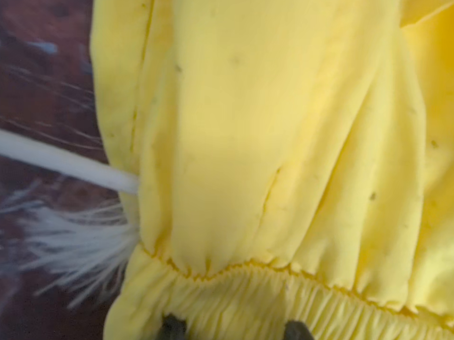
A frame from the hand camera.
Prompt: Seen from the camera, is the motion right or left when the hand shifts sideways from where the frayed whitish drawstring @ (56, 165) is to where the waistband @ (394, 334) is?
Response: Right

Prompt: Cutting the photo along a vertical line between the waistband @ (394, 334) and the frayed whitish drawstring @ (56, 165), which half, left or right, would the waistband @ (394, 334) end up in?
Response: Right

